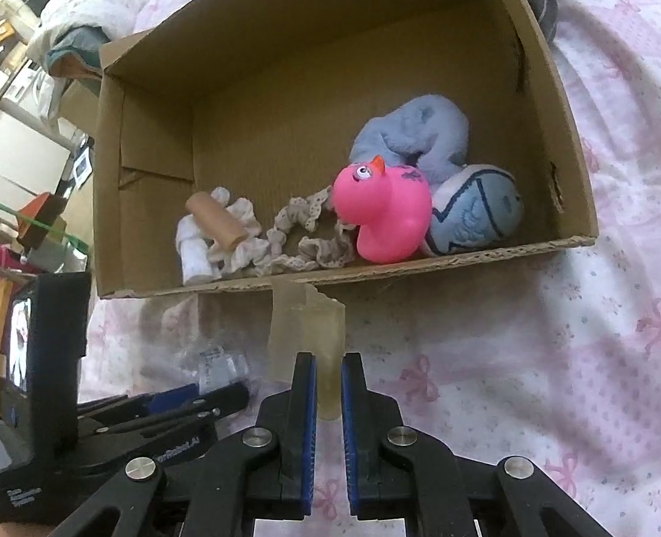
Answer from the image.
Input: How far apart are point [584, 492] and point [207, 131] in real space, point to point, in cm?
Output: 37.4
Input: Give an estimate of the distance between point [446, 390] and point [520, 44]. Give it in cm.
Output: 17.6
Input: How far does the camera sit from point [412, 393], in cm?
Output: 18.6
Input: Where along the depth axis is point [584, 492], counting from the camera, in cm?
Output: 12.4
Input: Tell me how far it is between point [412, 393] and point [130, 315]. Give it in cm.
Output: 26.6
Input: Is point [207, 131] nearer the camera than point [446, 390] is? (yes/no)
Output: No
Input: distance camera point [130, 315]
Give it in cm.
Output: 31.5
